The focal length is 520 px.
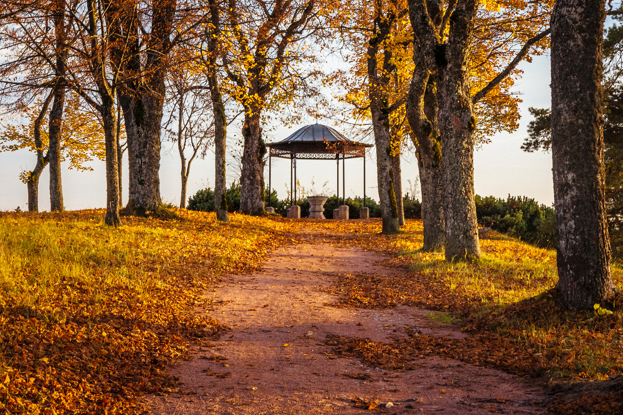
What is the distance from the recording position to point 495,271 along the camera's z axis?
32.3 ft

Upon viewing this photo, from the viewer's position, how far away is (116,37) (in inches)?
513

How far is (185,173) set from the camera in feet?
91.5

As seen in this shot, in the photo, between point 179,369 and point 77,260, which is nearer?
point 179,369

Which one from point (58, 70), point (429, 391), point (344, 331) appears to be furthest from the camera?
point (58, 70)

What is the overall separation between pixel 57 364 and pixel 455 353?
403cm

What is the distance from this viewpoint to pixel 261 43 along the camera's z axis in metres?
17.3

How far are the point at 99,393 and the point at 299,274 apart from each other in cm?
618

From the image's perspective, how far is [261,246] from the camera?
1388cm

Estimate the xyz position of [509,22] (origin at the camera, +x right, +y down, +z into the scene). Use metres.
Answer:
(4.76, -4.43, 12.44)

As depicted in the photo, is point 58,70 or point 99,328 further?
point 58,70

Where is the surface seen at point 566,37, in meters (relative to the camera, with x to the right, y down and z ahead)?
(2.97, -1.99, 6.04)

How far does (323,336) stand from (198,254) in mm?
5127

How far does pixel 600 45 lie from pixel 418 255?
6.68 m

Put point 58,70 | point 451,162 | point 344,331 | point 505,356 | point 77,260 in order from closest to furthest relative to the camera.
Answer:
point 505,356 → point 344,331 → point 77,260 → point 451,162 → point 58,70

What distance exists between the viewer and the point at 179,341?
603 cm

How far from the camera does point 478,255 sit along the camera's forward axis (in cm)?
1066

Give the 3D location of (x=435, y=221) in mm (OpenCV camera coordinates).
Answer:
(3042, 348, 12764)

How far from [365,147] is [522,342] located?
68.4ft

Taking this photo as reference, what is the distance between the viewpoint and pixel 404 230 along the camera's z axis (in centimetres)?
1849

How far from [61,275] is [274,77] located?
441 inches

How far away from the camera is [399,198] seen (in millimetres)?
19593

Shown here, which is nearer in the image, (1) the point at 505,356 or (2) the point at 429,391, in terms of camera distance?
(2) the point at 429,391
